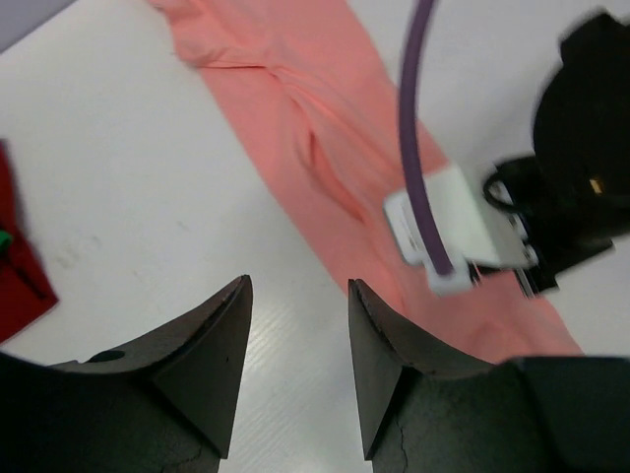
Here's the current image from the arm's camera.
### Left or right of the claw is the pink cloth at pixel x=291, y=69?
Left, as far as I can tell.

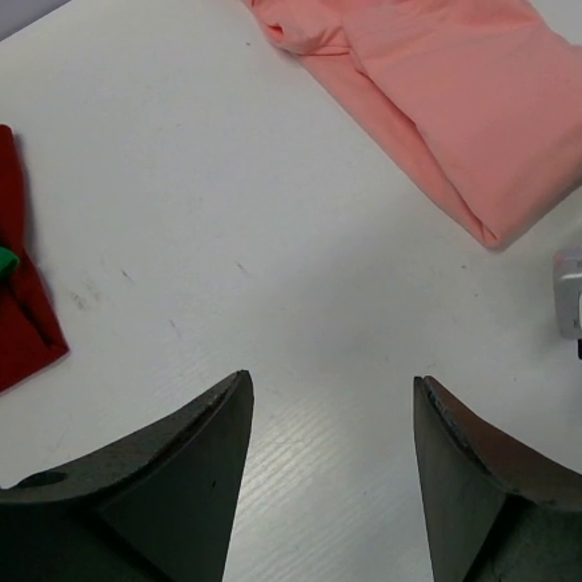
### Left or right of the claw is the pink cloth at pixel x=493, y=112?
Right, as far as I can tell.

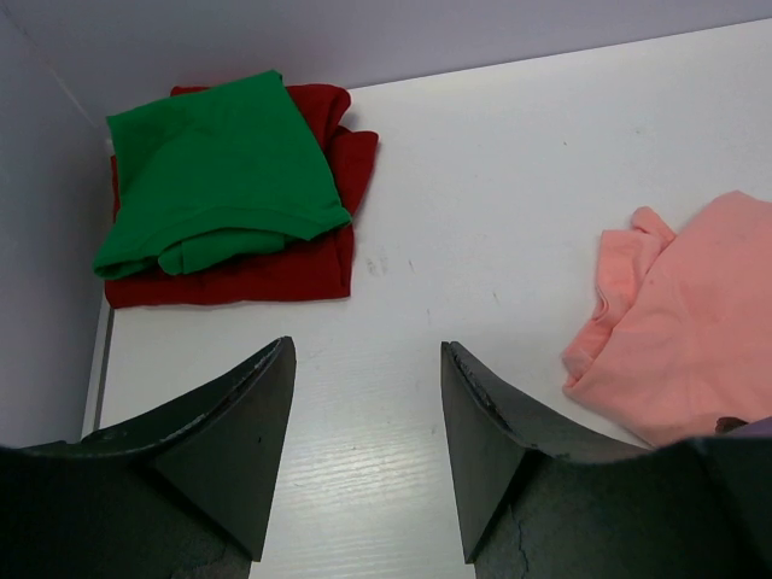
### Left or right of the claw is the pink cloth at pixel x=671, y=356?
Right, as far as I can tell.

